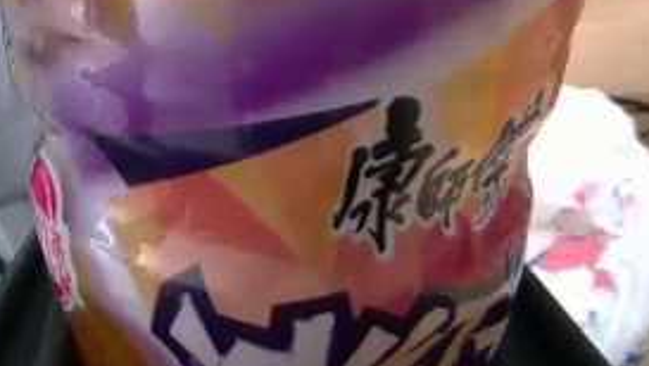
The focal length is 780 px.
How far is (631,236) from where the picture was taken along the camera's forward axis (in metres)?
0.458

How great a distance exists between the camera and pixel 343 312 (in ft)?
0.245

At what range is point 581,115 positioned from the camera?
1.751 ft

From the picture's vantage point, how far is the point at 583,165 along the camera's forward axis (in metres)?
0.535

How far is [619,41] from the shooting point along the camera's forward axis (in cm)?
70.6

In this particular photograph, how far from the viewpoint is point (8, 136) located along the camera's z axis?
3.380ft

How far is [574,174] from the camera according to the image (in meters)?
0.544

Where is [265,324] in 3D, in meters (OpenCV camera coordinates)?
(-0.006, 0.014, 0.074)

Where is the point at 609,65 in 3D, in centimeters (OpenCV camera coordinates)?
(24.0, -9.9, 72.4)

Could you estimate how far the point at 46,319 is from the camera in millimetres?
92

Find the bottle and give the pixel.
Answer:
(303, 224)
